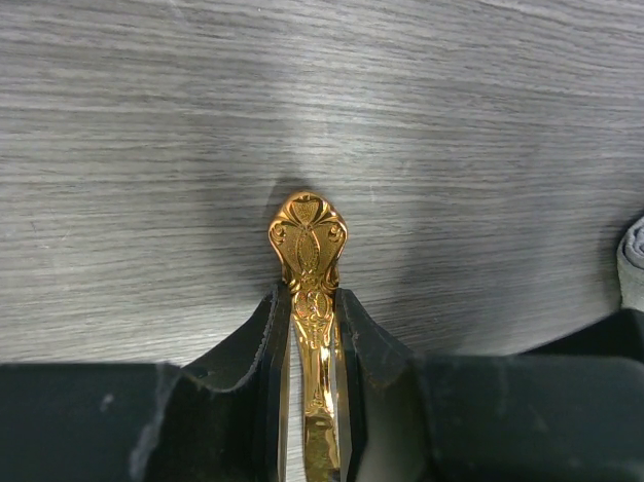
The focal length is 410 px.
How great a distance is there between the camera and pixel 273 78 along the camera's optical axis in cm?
11.6

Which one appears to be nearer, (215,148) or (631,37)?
(215,148)

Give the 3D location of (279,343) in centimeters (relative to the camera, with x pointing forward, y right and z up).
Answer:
(9.1, -1.0, -2.3)

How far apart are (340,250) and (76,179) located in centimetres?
8.3

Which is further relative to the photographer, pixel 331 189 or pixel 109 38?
pixel 331 189

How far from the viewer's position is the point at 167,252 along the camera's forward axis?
13.0 cm

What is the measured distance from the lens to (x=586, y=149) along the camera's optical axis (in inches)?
6.73

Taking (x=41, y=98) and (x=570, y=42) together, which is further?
(x=570, y=42)

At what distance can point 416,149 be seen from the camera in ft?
0.469

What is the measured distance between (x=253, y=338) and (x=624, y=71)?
0.572 feet

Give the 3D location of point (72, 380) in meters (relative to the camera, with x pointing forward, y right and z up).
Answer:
(0.033, -0.020, -0.011)

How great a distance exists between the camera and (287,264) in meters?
0.142

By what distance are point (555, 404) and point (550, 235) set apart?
0.183 metres

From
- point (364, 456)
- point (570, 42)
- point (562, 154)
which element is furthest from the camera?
point (562, 154)

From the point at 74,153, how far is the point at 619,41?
0.624 ft

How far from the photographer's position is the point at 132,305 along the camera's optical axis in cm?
13.4

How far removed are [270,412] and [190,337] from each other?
0.091 meters

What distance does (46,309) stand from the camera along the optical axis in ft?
0.410

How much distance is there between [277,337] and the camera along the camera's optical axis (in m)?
0.094

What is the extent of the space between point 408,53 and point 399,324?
11.3cm

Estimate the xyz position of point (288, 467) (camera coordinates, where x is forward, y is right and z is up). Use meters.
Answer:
(0.206, -0.017, -0.117)

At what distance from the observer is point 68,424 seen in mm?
30

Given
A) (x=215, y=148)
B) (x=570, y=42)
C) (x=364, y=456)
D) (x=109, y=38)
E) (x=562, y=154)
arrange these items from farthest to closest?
(x=562, y=154) > (x=570, y=42) > (x=215, y=148) > (x=109, y=38) > (x=364, y=456)
